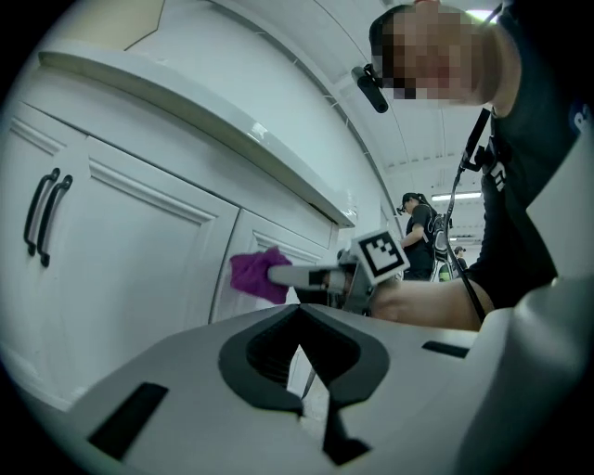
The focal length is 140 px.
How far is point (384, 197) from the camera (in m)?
3.079
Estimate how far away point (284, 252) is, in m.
0.305
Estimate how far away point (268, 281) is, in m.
0.189
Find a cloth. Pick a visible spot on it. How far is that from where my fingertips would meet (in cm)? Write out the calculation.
Where the fingertips would meet: pixel (307, 301), depth ≈ 11.0 cm
Cloth: pixel (248, 267), depth ≈ 18.5 cm
Forward = object depth − fingertip depth = 18.5 − 11.0 = 7.5 cm
Right of the fingertips ≈ -7.6 cm
Down from the fingertips ≈ -1.1 cm
Distance = √(forward² + right² + down²) = √(7.5² + (-7.6)² + (-1.1)²) = 10.7 cm
